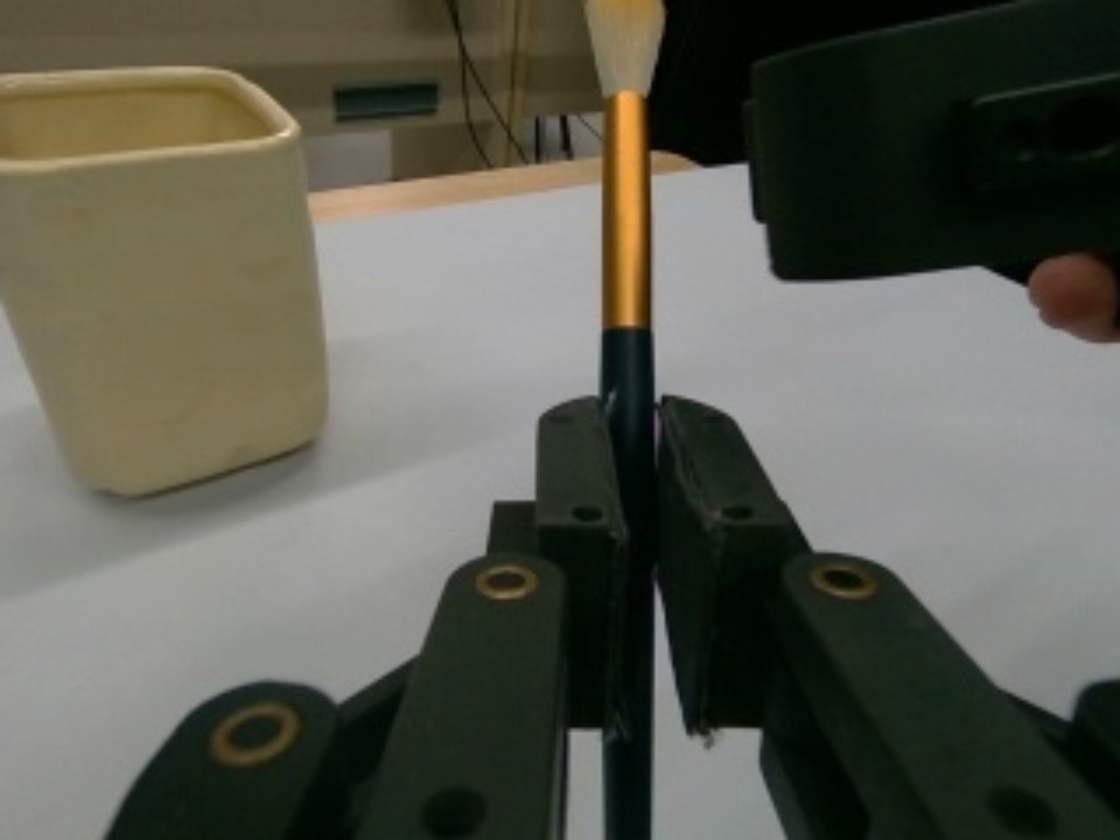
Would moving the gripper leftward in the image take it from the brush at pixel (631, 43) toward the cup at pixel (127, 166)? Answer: Yes.
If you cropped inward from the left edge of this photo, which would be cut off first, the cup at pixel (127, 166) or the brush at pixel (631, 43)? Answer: The cup.
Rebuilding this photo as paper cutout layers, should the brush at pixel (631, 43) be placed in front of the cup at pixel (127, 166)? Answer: Yes.
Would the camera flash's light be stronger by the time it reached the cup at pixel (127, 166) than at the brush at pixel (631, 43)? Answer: No.
